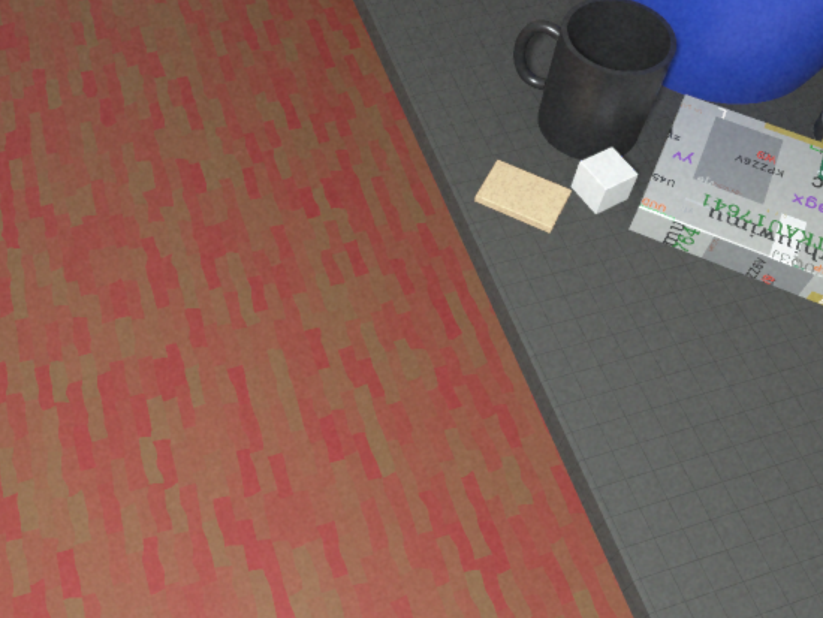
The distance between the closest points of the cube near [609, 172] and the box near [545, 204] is 6 mm.
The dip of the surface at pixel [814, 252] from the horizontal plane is 0°.
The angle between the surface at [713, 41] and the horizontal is 82°.
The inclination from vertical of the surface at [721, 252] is 0°.
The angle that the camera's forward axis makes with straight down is 32°.
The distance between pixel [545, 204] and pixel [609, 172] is 54 mm.
